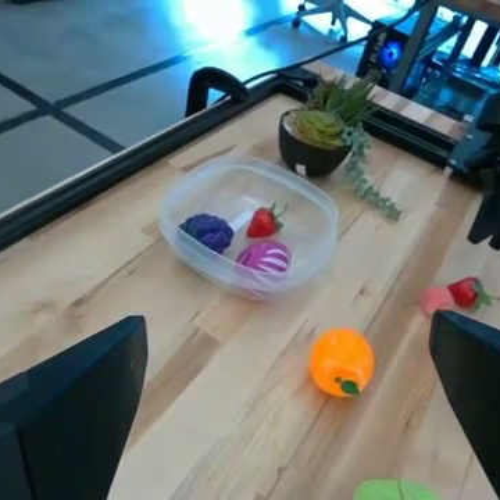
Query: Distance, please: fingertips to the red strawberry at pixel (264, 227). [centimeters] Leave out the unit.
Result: 37.4
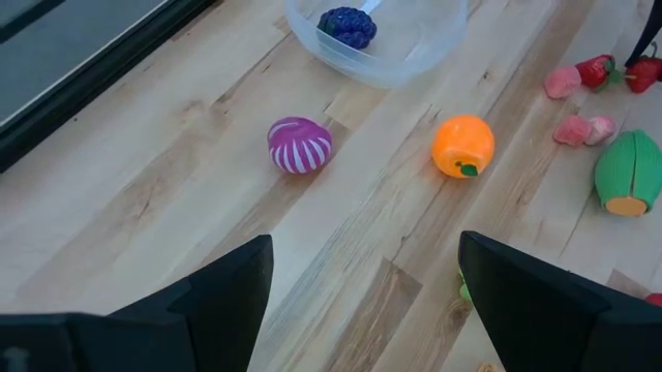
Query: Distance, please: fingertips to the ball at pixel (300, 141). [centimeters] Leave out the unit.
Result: 17.7
